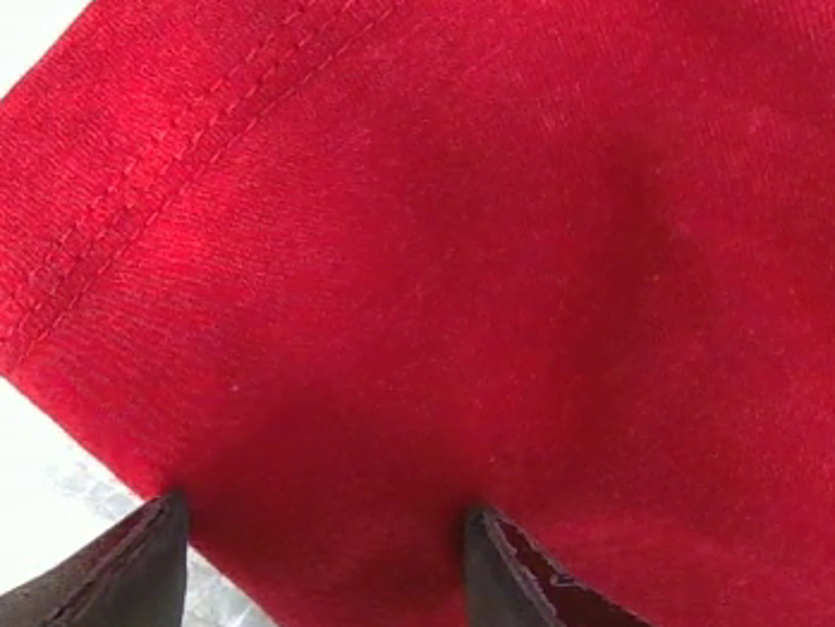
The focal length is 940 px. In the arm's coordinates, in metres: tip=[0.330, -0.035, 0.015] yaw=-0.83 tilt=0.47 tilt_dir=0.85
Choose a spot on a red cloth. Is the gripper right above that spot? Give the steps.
Red cloth: at (647, 190)
Where the gripper would land: (325, 511)
Offset right in the picture ≈ 0.045 m
Offset up in the picture ≈ 0.052 m
Picture right, in the arm's axes = (cos(yaw), sin(yaw)) = (cos(-0.83), sin(-0.83)) = (0.675, -0.738)
Picture up, in the arm's axes = (-sin(yaw), cos(yaw)) = (0.738, 0.675)
Move = offset right × picture right + offset up × picture up = 0.045 × (0.675, -0.738) + 0.052 × (0.738, 0.675) = (0.069, 0.002) m
Goal = tip + move = (0.330, -0.035) + (0.069, 0.002) = (0.399, -0.033) m
Distance to move = √(0.069² + 0.002²) = 0.069 m
Lined up (within 0.02 m)? 0.069 ≥ 0.02, so no
